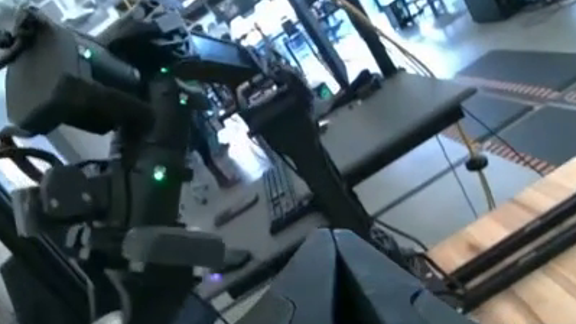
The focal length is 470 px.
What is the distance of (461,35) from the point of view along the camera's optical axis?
206.70 inches

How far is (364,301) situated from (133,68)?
303mm

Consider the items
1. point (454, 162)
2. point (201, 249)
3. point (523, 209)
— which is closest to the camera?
point (201, 249)

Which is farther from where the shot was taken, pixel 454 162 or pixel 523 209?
pixel 454 162

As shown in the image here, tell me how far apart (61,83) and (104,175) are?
7.2 cm

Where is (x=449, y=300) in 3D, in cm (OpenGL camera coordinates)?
(24.0, -20.4, -68.8)

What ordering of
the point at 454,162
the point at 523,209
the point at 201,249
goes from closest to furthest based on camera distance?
the point at 201,249, the point at 523,209, the point at 454,162

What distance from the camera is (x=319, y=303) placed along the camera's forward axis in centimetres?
6.9

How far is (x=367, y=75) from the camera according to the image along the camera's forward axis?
4.917ft

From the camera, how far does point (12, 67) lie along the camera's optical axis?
12.80 inches

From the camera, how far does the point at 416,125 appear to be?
40.83 inches

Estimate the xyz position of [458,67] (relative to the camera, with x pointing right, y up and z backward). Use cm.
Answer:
(161.6, 89.6, -443.0)

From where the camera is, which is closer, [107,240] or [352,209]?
[107,240]

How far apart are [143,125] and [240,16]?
5.032 meters

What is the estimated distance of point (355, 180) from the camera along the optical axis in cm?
103.9

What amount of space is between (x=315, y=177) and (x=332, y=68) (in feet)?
2.073

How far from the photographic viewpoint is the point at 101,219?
1.085 ft

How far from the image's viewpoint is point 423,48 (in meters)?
5.313

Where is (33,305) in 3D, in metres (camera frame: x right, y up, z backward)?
(-1.021, -0.577, -1.875)

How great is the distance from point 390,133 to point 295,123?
1.658 feet

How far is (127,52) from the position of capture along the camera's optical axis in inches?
13.74

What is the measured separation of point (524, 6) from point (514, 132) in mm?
2789

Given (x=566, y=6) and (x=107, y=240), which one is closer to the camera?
(x=107, y=240)
